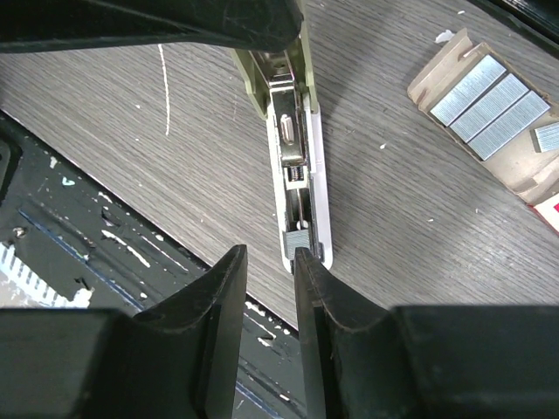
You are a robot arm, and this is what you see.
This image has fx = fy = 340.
Q: Which lies at the greater depth: the point at 178,166 or the point at 442,252?
a) the point at 442,252 b) the point at 178,166
A: b)
Q: Which lies at the greater depth: the point at 67,175 or the point at 468,223?
a) the point at 468,223 b) the point at 67,175
A: b)
Q: Which lies at the greater depth: the point at 166,270 or the point at 244,273?
a) the point at 166,270 b) the point at 244,273
A: a)
Q: Depth reading at the point at 259,163?
a) 0.133 m b) 0.219 m
A: b)
Q: How far off is the point at 166,270 from the point at 468,223?
a) 0.201 m b) 0.104 m
A: a)
